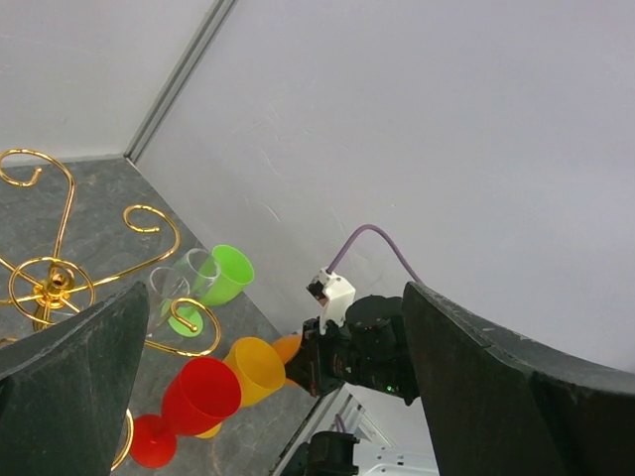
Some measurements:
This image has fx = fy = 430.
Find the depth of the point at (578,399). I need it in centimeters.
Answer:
The depth is 6.5 centimeters.
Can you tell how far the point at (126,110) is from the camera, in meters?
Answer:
Roughly 0.903 meters from the viewpoint.
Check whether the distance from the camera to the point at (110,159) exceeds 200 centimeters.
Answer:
no
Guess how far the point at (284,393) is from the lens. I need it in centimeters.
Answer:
It's roughly 82.7 centimeters from the lens.
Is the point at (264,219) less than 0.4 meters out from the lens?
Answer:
no
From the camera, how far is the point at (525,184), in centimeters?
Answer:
Looks like 74.5 centimeters.
